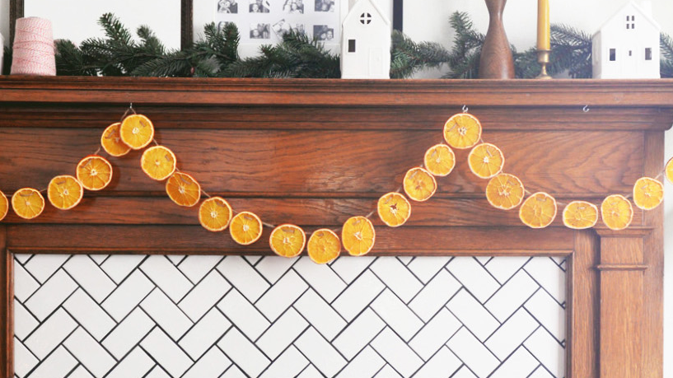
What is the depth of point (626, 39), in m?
2.049
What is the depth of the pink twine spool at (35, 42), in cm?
205.5
